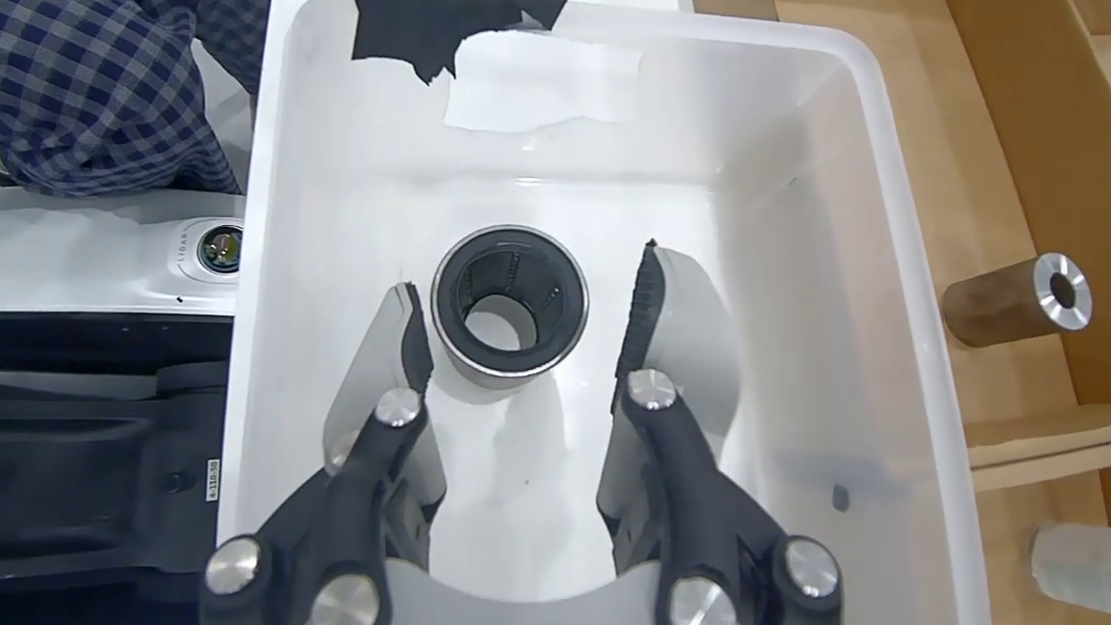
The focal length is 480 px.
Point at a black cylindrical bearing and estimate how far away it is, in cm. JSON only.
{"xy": [524, 266], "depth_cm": 17.4}
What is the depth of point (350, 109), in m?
0.185
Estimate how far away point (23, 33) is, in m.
0.304
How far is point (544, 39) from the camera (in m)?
0.159
